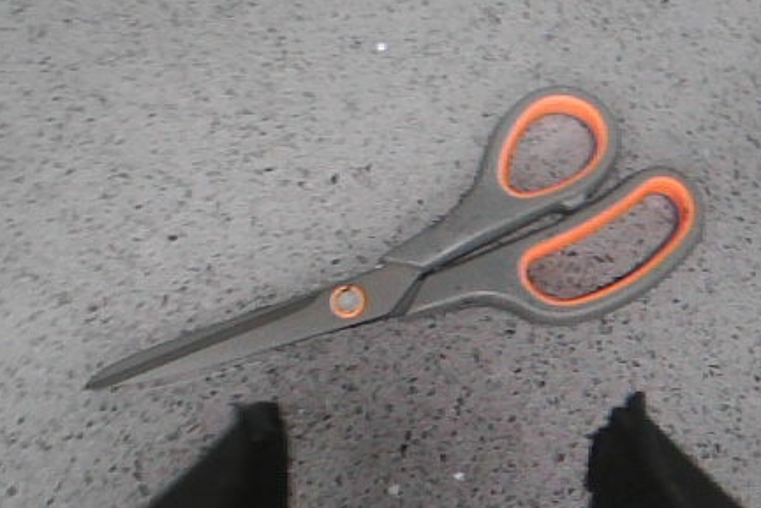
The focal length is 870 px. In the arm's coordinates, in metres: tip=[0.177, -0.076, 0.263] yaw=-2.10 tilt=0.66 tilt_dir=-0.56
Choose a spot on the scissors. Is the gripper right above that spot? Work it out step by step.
Scissors: pixel (474, 256)
Where the gripper would land: (414, 481)
Offset right in the picture: about 0.017 m
Offset up in the picture: about 0.069 m
Picture right, in the arm's axes = (cos(yaw), sin(yaw)) = (cos(-2.10), sin(-2.10)) = (-0.505, -0.863)
Picture up, in the arm's axes = (-sin(yaw), cos(yaw)) = (0.863, -0.505)
Move = offset right * picture right + offset up * picture up = 0.017 * (-0.505, -0.863) + 0.069 * (0.863, -0.505) = (0.051, -0.050) m
Goal = tip + move = (0.177, -0.076) + (0.051, -0.050) = (0.228, -0.126) m
Distance to move = sqrt(0.051^2 + (-0.050)^2) = 0.071 m
Lined up (within 0.02 m)? 0.071 >= 0.02, so no
